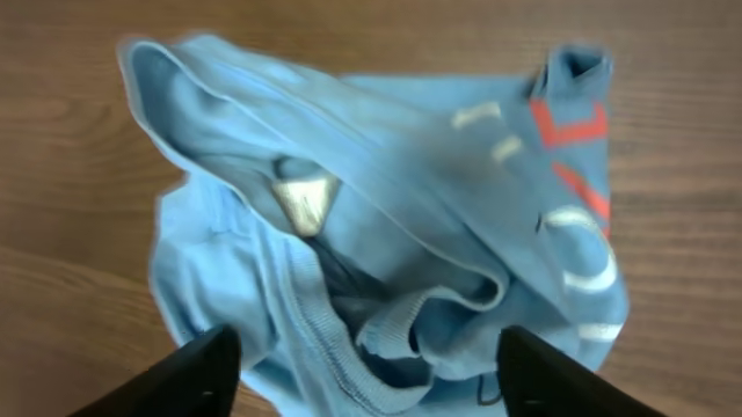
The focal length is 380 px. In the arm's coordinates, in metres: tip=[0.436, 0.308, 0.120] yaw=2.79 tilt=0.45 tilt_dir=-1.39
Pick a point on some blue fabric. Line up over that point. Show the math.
Blue fabric: at (455, 250)
Going straight down, the gripper lands at: (408, 277)
Error right in the image ≈ 0.021 m
Error up in the image ≈ 0.015 m
Image right, in the arm's axes = (cos(yaw), sin(yaw)) = (cos(2.79), sin(2.79)) = (-0.939, 0.344)
Image up, in the arm's axes = (-sin(yaw), cos(yaw)) = (-0.344, -0.939)
Move = error right × image right + error up × image up = 0.021 × (-0.939, 0.344) + 0.015 × (-0.344, -0.939) = (-0.025, -0.007) m
Goal = tip + move = (0.436, 0.308) + (-0.025, -0.007) = (0.411, 0.301) m
Length of the move = √((-0.025)² + (-0.007)²) = 0.026 m
Lined up before the move (within 0.02 m)? 0.026 ≥ 0.02, so no
